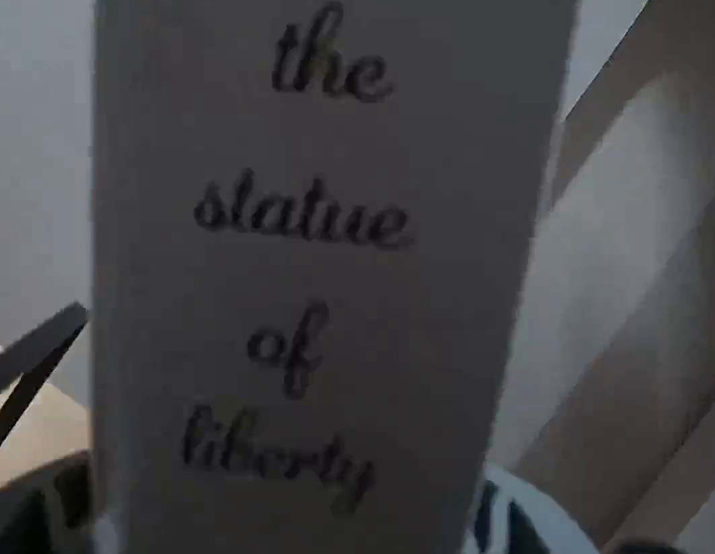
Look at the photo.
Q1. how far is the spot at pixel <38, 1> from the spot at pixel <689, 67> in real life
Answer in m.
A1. Just about 1.52 m.

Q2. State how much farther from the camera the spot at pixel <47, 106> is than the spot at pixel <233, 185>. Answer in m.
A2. 1.29 m, approximately.

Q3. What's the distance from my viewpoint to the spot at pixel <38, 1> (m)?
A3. The spot at pixel <38, 1> sits about 1.33 m away.

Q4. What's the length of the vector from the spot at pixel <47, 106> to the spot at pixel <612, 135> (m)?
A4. I get 1.29 m.

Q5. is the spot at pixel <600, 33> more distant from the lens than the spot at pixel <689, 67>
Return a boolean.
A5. False

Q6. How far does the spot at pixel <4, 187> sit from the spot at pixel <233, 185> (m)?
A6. My estimate is 1.51 m.

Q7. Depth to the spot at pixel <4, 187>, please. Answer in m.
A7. Estimated at 1.36 m.

